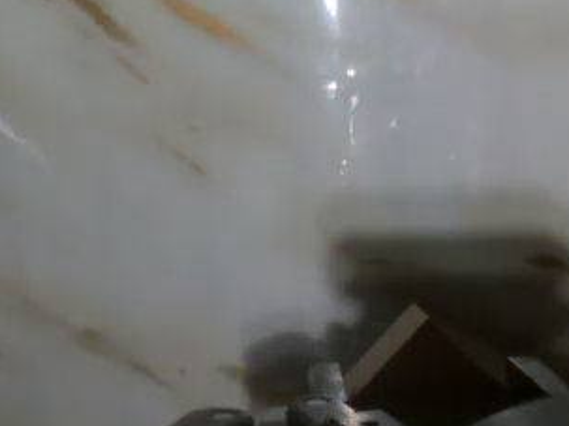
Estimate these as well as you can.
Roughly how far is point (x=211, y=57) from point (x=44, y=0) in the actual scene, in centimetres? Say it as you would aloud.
Eight centimetres.
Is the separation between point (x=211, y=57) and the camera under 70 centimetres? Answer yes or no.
Yes.
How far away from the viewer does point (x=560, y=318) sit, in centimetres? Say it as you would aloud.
Thirty-eight centimetres.
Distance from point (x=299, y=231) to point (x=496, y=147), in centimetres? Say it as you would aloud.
Ten centimetres.
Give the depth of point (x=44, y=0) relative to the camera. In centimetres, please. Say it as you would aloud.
Thirty-eight centimetres.
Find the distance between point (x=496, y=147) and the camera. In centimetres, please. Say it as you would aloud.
Thirty-eight centimetres.
